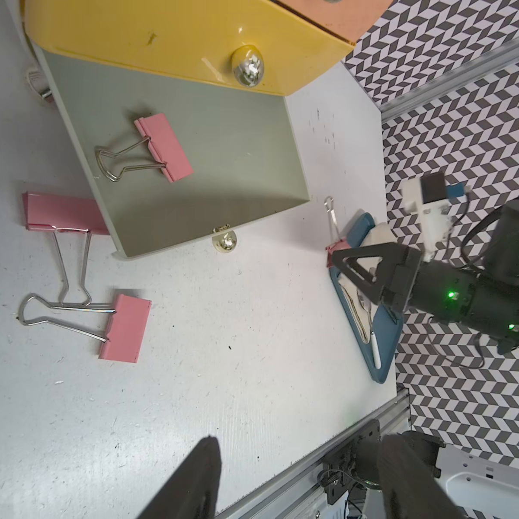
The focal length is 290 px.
Suppose you drive the end effector forward by 20 in. Would you still come up short of the bottom drawer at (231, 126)?

no

How far apart sideways are the gripper tips and the bottom drawer, and in what direction? Roughly is fine.

left 2 in

